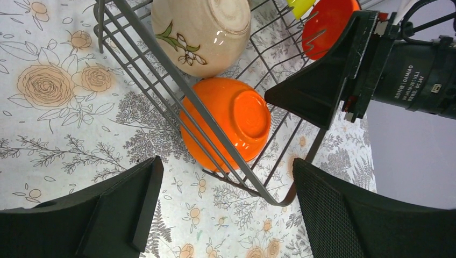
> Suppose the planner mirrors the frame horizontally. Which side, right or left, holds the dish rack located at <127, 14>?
right
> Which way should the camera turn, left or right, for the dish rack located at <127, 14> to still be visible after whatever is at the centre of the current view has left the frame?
left
